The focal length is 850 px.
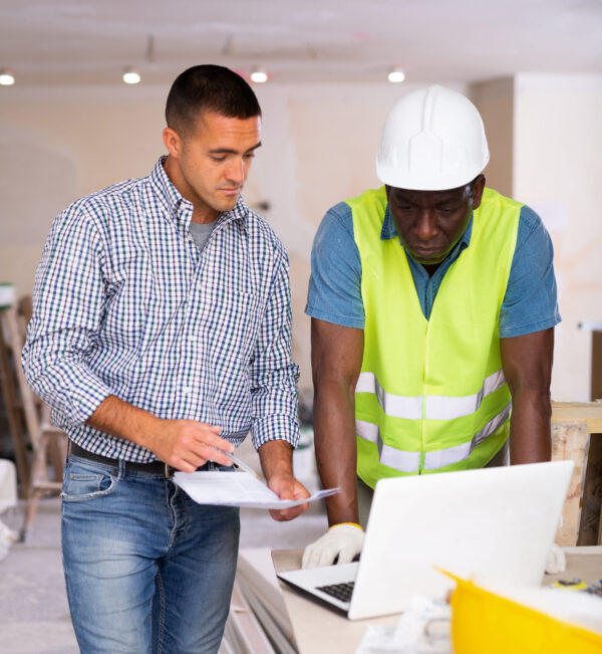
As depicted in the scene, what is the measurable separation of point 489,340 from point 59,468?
4040 mm

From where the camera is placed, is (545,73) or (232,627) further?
(545,73)

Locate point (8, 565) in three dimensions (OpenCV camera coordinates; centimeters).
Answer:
(-143, 116, 413)

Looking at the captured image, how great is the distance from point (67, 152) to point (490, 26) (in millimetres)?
3162

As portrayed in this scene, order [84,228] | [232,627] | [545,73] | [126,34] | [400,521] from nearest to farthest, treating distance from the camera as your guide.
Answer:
[400,521]
[84,228]
[232,627]
[126,34]
[545,73]

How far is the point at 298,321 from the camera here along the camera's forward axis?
6.29m

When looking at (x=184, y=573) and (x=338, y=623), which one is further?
(x=184, y=573)

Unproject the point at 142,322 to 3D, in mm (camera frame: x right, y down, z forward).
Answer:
(-289, -7, 1550)

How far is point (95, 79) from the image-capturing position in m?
5.95

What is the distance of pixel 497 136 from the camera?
20.4 feet

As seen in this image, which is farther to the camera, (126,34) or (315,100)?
(315,100)

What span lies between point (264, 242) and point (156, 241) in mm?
249

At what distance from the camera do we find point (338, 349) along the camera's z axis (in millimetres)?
1657

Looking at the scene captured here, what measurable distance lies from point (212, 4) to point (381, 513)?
3481 mm

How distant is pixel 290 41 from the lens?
486cm

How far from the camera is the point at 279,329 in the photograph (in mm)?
1756

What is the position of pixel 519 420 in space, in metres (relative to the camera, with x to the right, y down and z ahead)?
(0.42, 0.18, 1.64)

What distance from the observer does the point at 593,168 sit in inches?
243

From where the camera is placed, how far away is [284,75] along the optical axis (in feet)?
19.6

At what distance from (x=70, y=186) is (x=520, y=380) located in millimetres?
5116

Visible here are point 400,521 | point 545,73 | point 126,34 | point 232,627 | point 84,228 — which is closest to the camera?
point 400,521

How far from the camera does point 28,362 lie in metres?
1.50
